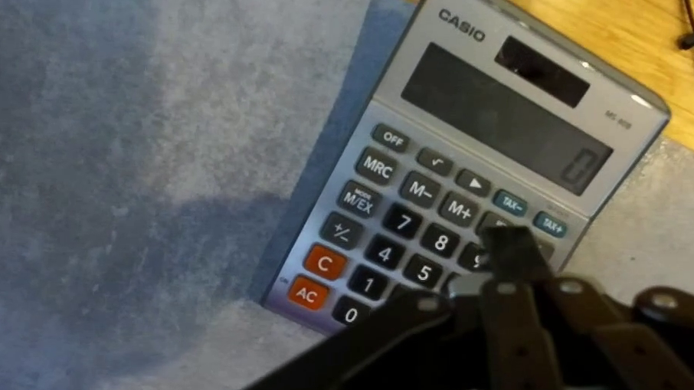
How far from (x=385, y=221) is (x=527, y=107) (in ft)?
0.23

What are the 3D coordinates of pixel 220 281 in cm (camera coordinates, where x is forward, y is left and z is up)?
(23.4, 5.1, -3.5)

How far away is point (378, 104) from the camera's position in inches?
8.25

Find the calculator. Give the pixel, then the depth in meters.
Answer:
[466, 168], 0.215 meters

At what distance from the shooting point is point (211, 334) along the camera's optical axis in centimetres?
23.8

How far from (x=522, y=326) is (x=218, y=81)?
15.9 cm

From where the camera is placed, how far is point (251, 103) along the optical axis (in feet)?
0.73

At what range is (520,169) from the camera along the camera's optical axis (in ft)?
0.71

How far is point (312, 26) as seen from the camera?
218mm

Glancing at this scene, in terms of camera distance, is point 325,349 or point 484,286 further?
point 484,286

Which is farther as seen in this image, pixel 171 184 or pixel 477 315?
pixel 171 184

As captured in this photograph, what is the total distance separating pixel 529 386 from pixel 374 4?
169 millimetres

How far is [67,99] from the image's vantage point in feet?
0.72

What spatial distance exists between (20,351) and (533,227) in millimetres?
209

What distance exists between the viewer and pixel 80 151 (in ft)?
0.73

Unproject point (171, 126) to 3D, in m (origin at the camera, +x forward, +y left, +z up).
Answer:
(0.223, 0.066, 0.026)

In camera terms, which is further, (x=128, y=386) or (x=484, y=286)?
(x=128, y=386)

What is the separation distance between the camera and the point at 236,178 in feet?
0.74
